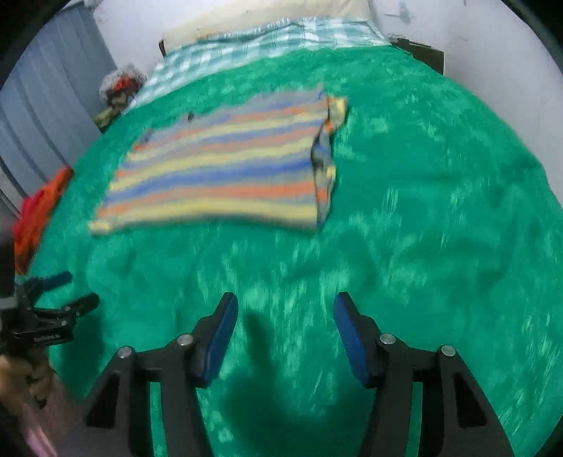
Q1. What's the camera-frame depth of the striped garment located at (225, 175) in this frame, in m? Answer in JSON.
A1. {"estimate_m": 0.225}

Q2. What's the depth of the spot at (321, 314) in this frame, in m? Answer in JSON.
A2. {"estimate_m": 0.136}

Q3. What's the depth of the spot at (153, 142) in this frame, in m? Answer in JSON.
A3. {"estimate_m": 0.346}

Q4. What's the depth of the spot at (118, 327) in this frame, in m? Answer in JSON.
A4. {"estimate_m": 0.161}

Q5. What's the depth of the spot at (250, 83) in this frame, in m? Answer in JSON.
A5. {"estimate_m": 0.459}

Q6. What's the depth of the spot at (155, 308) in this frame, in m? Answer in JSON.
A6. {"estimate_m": 0.165}

